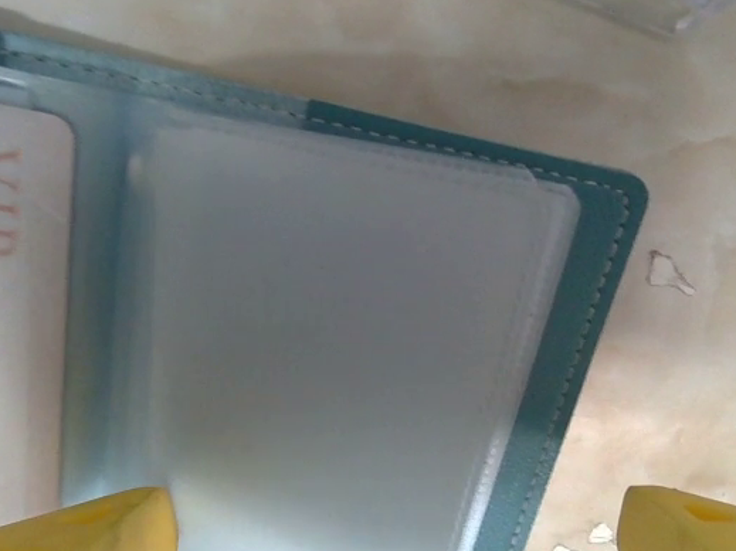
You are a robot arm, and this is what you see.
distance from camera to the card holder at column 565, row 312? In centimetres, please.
10.0cm.
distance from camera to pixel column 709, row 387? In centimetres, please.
13.2cm.
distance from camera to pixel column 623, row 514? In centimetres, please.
8.9cm.
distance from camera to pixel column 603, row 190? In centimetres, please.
9.6cm.
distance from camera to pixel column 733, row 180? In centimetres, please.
11.5cm.
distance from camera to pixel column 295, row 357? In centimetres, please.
9.2cm.
